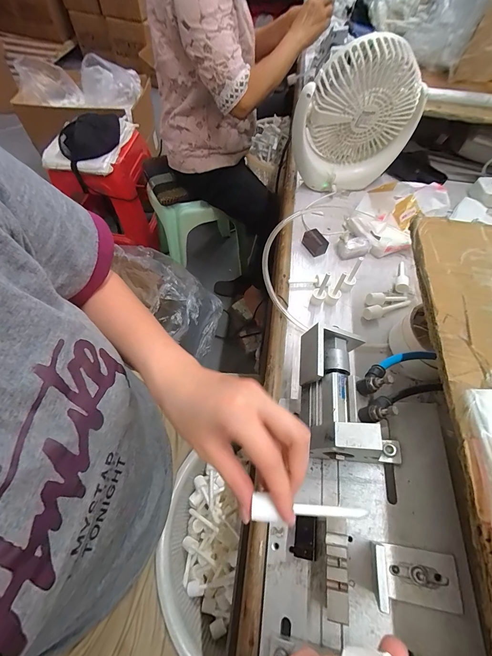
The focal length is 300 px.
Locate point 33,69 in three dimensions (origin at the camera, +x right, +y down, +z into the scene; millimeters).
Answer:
(-861, -1046, 1201)

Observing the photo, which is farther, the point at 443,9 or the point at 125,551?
the point at 443,9

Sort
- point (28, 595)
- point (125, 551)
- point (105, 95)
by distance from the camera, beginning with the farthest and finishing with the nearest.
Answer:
point (105, 95) > point (125, 551) > point (28, 595)

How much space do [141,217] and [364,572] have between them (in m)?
1.31

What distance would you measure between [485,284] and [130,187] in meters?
1.07

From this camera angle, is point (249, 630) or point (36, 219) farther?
point (249, 630)

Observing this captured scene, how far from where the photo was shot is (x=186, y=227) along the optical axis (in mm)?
1012

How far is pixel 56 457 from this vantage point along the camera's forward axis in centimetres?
18.8

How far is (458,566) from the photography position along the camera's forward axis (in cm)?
23.1

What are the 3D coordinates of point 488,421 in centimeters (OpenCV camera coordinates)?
(16.5, 6.4, 20.2)

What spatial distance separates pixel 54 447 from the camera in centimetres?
18.8

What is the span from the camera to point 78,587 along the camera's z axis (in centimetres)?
23.7

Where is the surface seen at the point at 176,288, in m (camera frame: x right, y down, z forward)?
(-0.179, -0.101, 0.765)

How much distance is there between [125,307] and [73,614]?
269mm

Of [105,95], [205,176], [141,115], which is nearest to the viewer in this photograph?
[205,176]

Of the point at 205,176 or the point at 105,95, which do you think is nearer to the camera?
the point at 205,176

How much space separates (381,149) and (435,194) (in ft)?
0.43

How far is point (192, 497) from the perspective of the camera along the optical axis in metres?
0.48

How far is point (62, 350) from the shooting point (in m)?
0.20

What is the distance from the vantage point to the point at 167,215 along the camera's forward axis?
3.312 feet

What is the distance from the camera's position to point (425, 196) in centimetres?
47.0

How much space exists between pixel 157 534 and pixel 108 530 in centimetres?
16.1

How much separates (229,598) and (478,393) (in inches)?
17.45
